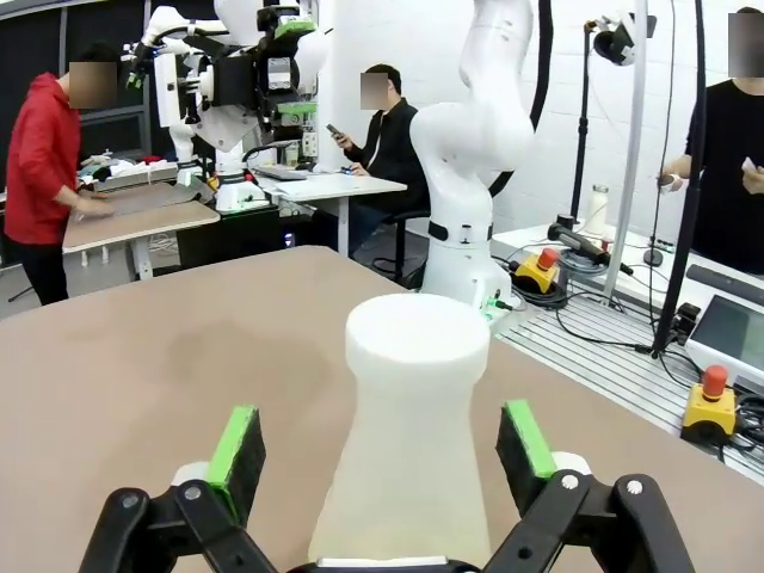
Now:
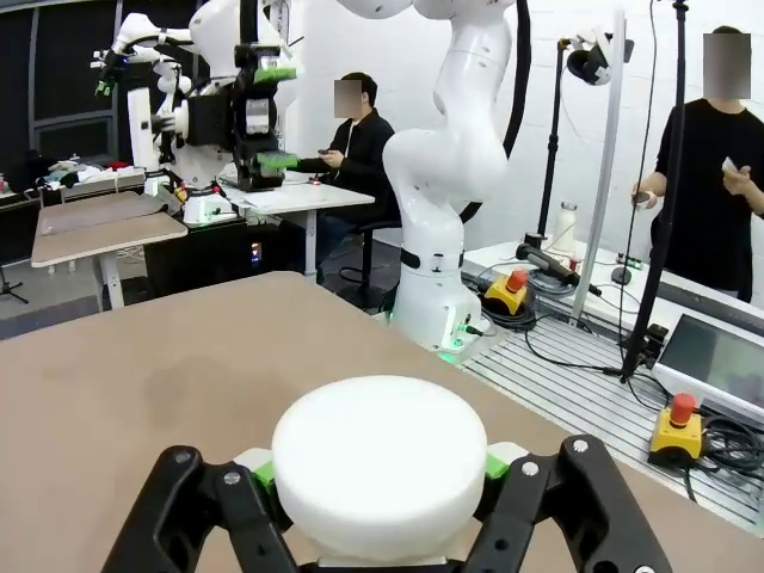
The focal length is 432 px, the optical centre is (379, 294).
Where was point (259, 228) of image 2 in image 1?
[292, 219]
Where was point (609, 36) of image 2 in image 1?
[632, 15]
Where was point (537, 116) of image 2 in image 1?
[564, 104]
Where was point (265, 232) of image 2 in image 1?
[298, 222]
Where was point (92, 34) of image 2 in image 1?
[121, 29]
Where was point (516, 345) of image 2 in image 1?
[547, 322]
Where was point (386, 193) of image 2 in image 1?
[418, 184]
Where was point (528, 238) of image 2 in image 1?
[560, 219]
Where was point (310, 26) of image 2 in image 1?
[340, 21]
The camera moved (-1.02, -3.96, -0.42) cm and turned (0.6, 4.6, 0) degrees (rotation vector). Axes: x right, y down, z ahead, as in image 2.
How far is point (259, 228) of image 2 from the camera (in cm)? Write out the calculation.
In image 1: (292, 219)
Lens distortion: small
Corrected for the turn = (292, 219) rotated by (-0.6, -4.6, 0) degrees = (255, 222)
Parallax in y = 222 − 228 = -6 px, too small to triangulate
Depth ≈ 251.1 cm
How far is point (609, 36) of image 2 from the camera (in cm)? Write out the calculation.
In image 1: (632, 15)
Lens distortion: too large to triangulate
Depth ≈ 91.7 cm
